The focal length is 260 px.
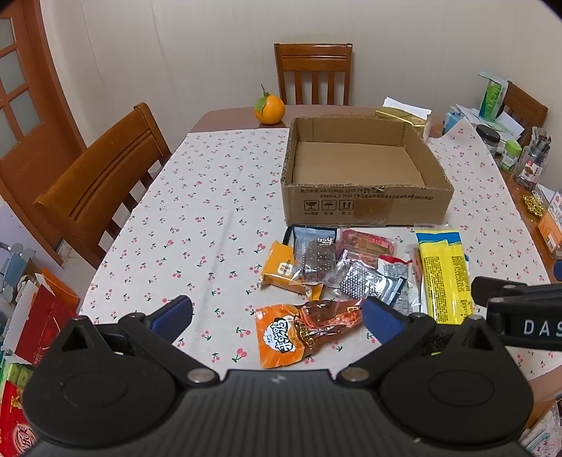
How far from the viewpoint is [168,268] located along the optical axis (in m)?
0.359

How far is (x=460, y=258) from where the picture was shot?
0.898 ft

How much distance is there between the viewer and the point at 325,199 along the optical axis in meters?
0.347

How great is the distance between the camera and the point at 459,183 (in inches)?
17.30

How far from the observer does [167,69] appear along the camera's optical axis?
1.185m

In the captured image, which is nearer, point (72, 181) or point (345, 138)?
point (72, 181)

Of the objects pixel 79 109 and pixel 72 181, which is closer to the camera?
pixel 72 181

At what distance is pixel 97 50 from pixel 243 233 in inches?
67.44

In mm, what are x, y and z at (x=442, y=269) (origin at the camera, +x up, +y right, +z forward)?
(-40, 199, 270)

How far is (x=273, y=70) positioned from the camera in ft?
3.870

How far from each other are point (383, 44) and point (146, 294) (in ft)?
4.690

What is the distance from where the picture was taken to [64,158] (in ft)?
4.617

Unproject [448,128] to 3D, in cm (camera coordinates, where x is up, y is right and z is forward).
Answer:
(28.2, 44.8, 54.0)

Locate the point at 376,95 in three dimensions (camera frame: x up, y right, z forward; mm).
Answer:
(765, 536, 1211)

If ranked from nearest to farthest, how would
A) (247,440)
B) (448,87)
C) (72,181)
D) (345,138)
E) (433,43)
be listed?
(247,440), (72,181), (345,138), (433,43), (448,87)

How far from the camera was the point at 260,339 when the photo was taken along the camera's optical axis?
0.922ft

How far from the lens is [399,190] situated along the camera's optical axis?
32.0 cm

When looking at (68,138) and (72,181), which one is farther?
(68,138)

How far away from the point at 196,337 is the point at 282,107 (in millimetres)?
568

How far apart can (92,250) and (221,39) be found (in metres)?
1.232

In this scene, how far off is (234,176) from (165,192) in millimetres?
142

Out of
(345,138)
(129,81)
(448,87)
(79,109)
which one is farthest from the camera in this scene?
(79,109)

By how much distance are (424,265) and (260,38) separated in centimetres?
131.4
